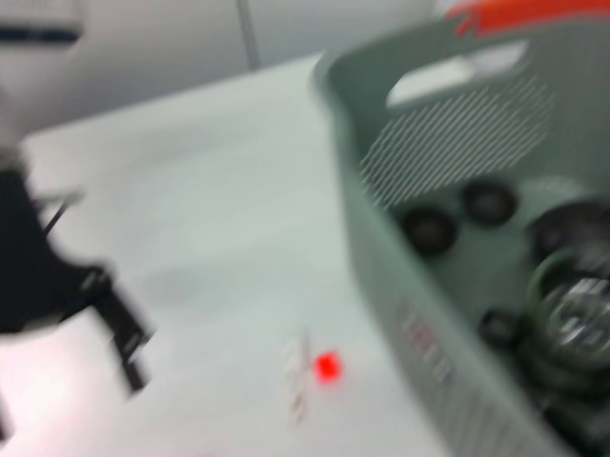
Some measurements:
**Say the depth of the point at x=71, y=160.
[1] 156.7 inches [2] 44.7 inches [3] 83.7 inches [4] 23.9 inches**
4

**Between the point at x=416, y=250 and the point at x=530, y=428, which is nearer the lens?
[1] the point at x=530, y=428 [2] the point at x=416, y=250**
1

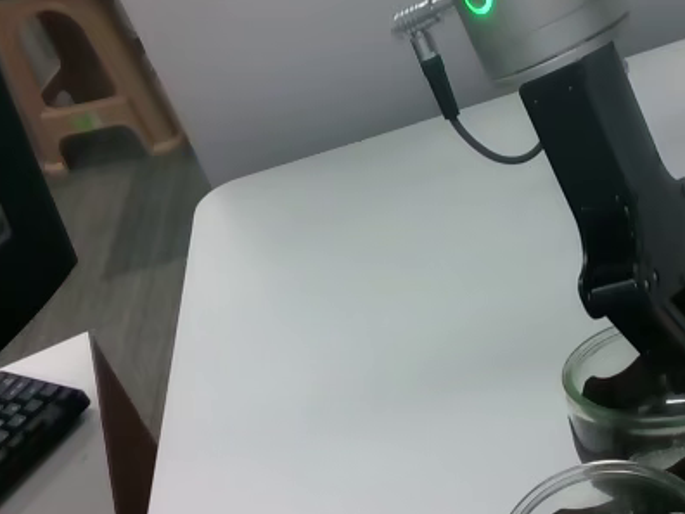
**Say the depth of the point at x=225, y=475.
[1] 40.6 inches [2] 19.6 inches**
2

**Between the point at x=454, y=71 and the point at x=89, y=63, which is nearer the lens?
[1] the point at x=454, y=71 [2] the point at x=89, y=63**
1

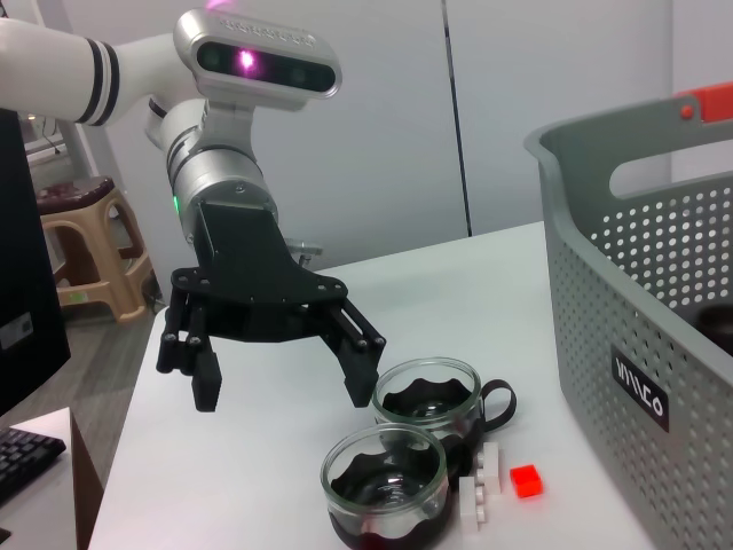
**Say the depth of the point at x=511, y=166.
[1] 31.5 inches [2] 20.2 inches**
1

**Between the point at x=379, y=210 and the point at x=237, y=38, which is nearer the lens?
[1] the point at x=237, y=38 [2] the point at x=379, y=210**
1

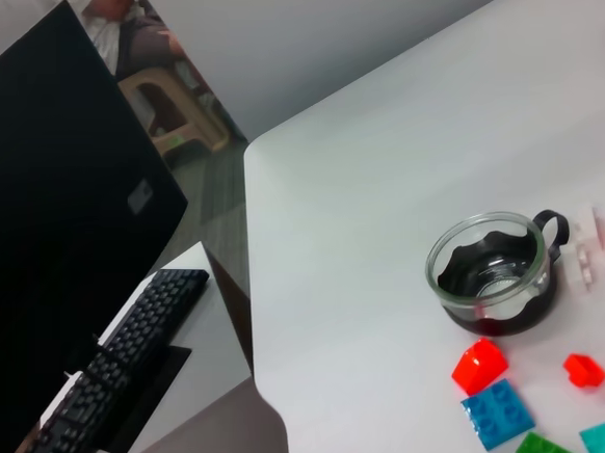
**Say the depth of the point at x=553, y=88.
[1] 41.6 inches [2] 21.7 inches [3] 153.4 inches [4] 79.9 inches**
2

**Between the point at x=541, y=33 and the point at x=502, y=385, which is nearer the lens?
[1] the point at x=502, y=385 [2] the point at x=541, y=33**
1

